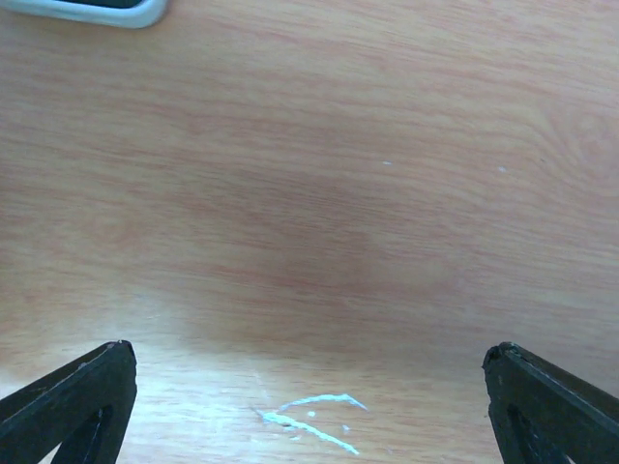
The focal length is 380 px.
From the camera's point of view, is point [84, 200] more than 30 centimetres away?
No.
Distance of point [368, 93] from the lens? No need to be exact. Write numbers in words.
Eighteen centimetres.
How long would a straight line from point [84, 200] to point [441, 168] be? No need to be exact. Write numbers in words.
Sixteen centimetres.
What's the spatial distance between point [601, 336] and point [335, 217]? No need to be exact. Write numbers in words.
Fourteen centimetres.
